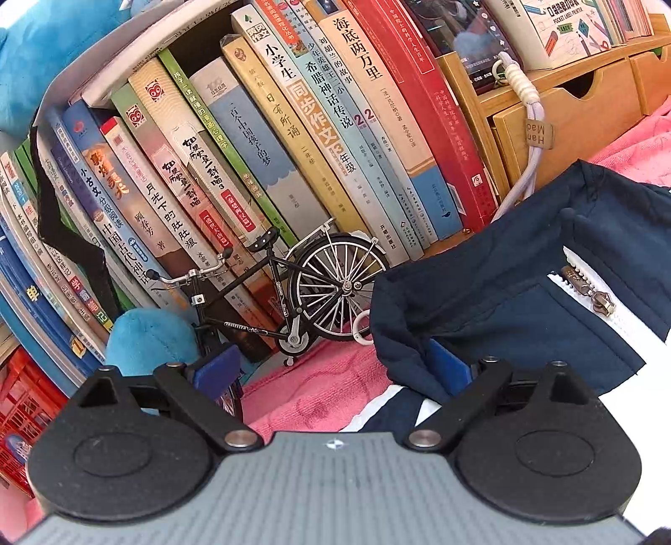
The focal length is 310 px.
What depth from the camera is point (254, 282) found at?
0.204 m

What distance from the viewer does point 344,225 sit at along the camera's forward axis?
222 mm

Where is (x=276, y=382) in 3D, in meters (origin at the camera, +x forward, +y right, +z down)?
(0.194, -0.038, 0.072)

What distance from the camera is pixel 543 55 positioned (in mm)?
160

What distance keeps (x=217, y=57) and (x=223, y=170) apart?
0.085 m

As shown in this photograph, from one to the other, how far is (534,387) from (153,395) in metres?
0.118

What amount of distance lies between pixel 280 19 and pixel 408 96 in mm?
99

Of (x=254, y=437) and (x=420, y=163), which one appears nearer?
(x=254, y=437)

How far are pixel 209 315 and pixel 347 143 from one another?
14.4cm

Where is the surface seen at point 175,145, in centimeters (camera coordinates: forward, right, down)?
(16.9, -10.0, -8.0)

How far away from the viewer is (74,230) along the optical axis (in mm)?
148

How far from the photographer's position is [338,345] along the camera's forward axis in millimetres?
195

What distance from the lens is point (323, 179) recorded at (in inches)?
8.23

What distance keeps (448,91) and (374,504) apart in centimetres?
20.0

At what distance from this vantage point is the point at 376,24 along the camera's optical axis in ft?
0.482

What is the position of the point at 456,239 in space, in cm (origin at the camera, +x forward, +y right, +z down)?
(23.0, 9.4, -2.6)

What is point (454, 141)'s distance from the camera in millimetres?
177

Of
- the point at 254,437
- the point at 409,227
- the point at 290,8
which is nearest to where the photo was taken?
the point at 254,437

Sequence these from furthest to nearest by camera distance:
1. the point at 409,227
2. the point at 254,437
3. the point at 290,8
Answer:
the point at 409,227 → the point at 290,8 → the point at 254,437

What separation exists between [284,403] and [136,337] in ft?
0.310

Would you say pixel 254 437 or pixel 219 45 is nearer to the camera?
pixel 254 437

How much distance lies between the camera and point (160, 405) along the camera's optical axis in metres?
0.077

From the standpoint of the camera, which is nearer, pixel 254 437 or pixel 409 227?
pixel 254 437
